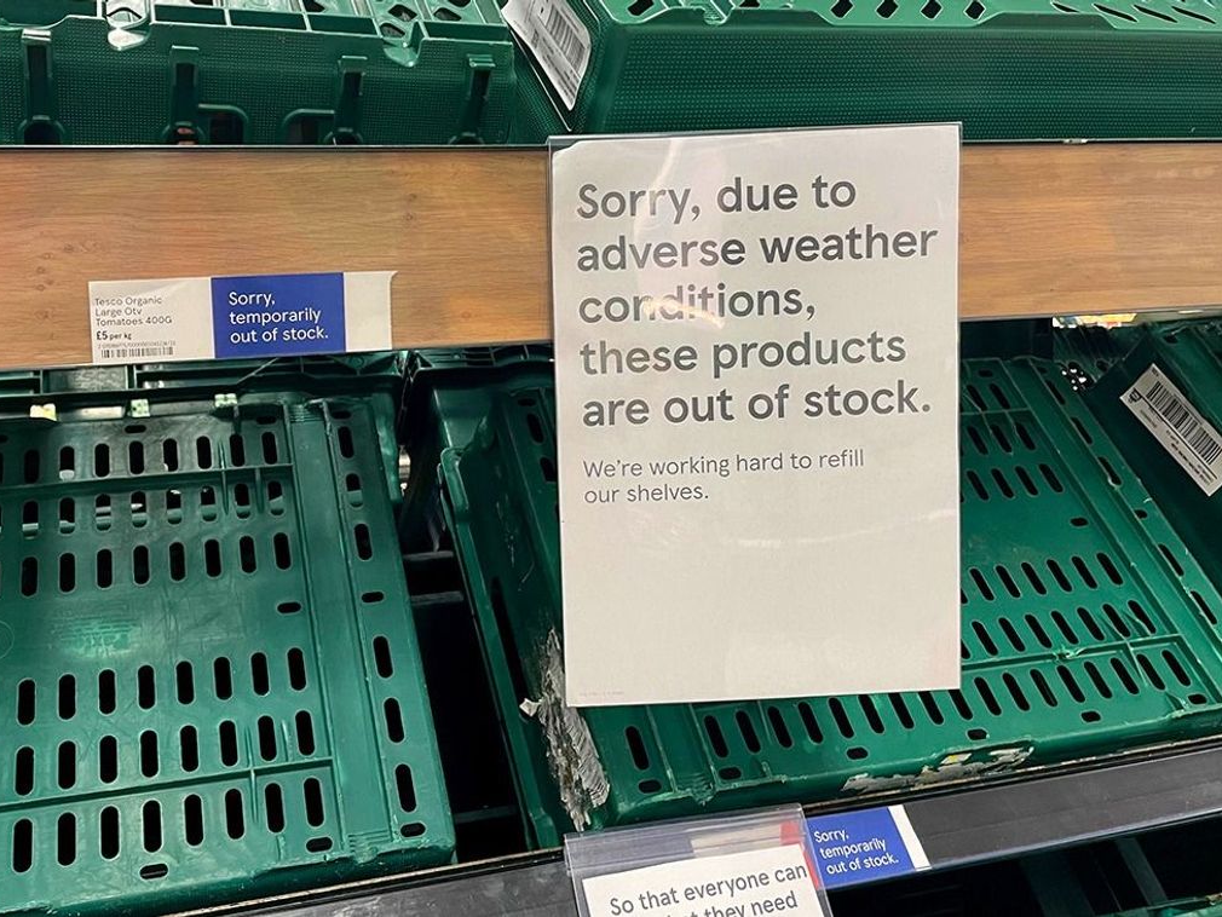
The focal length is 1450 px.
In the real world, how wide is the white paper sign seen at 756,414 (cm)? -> About 18.4 centimeters.
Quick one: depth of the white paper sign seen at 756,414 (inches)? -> About 26.8 inches.
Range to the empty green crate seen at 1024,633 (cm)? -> About 87.5 centimeters.
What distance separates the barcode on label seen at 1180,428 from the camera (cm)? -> About 101.4 centimeters.
